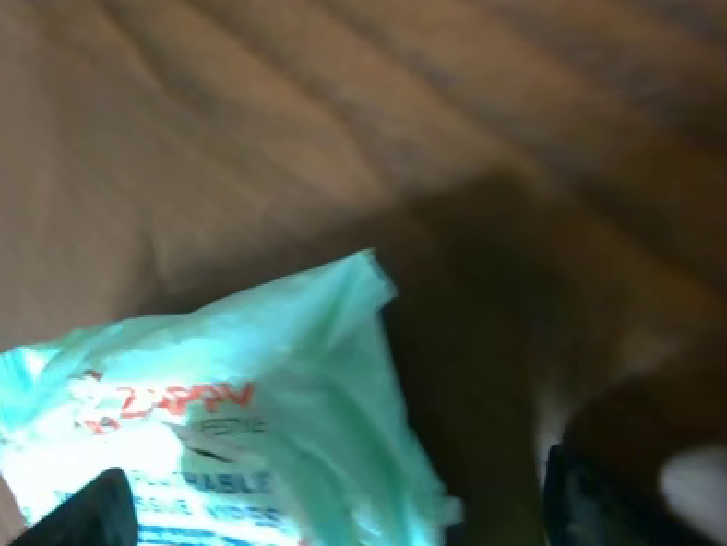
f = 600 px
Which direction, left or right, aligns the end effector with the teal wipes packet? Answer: left
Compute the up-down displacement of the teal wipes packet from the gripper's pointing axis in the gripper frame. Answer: up 2.0cm
